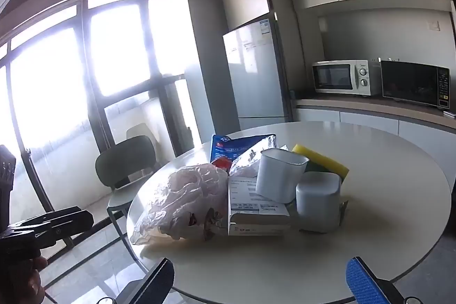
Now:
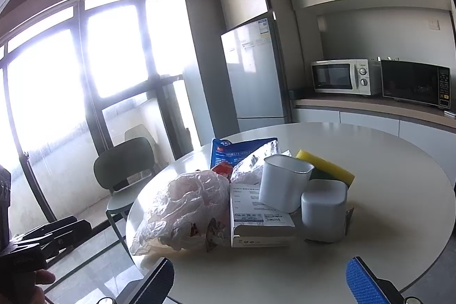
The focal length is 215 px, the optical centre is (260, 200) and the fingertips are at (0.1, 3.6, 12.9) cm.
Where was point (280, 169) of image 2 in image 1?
[276, 161]
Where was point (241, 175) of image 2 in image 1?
[240, 169]
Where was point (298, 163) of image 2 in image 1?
[293, 157]
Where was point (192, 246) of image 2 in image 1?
[191, 235]
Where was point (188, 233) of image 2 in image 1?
[187, 223]
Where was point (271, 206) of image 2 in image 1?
[268, 197]
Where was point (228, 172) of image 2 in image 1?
[227, 166]
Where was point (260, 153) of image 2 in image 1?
[258, 147]
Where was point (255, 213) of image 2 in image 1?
[251, 203]
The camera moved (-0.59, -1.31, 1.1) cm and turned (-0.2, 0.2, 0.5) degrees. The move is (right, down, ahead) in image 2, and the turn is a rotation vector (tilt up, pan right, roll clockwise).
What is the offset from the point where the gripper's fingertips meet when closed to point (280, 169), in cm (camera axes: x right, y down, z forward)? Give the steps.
In image 1: (276, 161)
Lens distortion: small
Corrected for the turn = (276, 161) rotated by (0.2, -0.2, -0.5) degrees = (275, 160)
Parallax in y = 160 - 169 = -9 px, too small to triangulate
Depth ≈ 25.8 cm
Right of the camera = (x - centre x) * depth / focal length = (280 - 260) * 25.8 / 215 = 2.4 cm
Down from the camera = (y - centre y) * depth / focal length = (169 - 200) * 25.8 / 215 = -3.7 cm
From the fingertips = (right, down, depth) - fingertips = (2.4, -3.7, 25.8) - (0.1, 3.6, 12.9) = (2.3, -7.3, 12.9) cm
Would the fingertips close on that exact spot? no
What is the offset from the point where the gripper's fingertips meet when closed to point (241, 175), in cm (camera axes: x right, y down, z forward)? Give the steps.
In image 1: (240, 169)
Lens distortion: small
Corrected for the turn = (240, 169) rotated by (0.2, -0.2, -0.5) degrees = (239, 168)
Parallax in y = 168 - 175 = -7 px, too small to triangulate
Depth ≈ 36.7 cm
Right of the camera = (x - centre x) * depth / focal length = (241 - 260) * 36.7 / 215 = -3.2 cm
Down from the camera = (y - centre y) * depth / focal length = (175 - 200) * 36.7 / 215 = -4.3 cm
From the fingertips = (right, down, depth) - fingertips = (-3.2, -4.3, 36.7) - (0.1, 3.6, 12.9) = (-3.3, -7.9, 23.8) cm
Would the fingertips close on that exact spot? no
